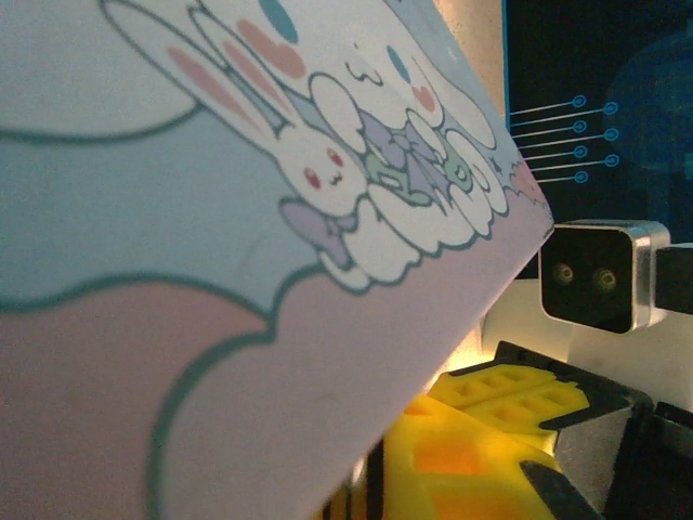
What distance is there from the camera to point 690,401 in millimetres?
150

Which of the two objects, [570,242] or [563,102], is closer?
[570,242]

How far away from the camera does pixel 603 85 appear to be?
592 mm

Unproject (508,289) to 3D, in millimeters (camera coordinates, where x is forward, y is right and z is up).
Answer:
(510, 196, -37)

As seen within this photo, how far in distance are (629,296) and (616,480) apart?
64mm

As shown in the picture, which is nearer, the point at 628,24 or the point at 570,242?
the point at 570,242

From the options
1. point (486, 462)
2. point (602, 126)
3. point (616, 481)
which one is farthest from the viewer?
point (602, 126)

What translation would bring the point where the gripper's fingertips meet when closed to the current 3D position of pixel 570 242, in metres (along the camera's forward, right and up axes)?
(0.079, 0.091, 0.041)

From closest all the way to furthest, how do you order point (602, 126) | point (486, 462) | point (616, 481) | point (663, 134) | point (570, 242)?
point (486, 462) → point (616, 481) → point (570, 242) → point (663, 134) → point (602, 126)

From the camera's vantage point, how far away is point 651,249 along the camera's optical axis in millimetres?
152

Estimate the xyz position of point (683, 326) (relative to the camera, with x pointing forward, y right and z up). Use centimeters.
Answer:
(15.2, 12.3, -2.5)

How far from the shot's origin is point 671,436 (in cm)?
14.5

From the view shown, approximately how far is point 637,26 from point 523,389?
2.124ft

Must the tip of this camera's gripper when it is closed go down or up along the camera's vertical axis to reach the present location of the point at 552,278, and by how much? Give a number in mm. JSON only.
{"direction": "up", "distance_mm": 26}

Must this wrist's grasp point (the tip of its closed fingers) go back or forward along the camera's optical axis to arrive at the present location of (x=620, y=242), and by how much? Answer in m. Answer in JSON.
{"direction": "forward", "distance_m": 0.062}

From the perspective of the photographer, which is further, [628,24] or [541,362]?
[628,24]

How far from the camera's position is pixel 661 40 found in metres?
0.555

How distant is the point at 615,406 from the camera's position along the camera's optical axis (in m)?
0.134

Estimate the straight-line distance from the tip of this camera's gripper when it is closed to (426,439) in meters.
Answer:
0.026

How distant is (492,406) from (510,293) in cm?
39.8

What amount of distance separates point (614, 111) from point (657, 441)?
0.580 m

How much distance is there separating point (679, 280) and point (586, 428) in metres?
0.067

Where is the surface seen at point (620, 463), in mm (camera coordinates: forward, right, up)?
(144, 95, -70)

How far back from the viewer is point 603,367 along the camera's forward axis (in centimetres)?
17.2

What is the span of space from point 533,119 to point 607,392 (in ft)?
1.964

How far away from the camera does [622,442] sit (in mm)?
142

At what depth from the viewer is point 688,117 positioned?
0.542 metres
